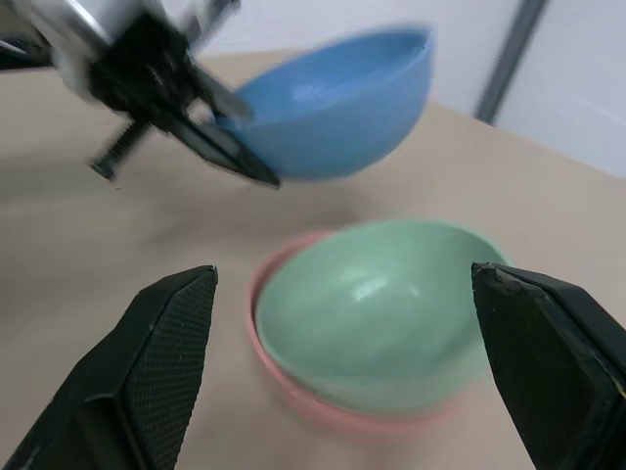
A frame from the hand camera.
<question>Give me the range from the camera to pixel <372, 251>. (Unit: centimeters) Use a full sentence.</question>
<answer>The camera sees pixel <372, 251> at a depth of 25.7 cm.</answer>
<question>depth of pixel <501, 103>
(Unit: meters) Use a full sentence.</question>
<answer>From the lens, pixel <501, 103> is about 0.890 m away.</answer>
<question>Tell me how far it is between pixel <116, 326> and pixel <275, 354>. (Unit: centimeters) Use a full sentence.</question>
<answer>The direct distance between pixel <116, 326> and pixel <275, 354> works out to 12.0 cm.</answer>
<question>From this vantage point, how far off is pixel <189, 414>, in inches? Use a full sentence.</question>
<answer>Pixel <189, 414> lies at roughly 3.1 in from the camera.</answer>
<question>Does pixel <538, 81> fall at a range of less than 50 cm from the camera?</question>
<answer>No.</answer>
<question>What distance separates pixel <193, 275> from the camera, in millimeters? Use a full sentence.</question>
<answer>The range from the camera to pixel <193, 275> is 89 mm.</answer>
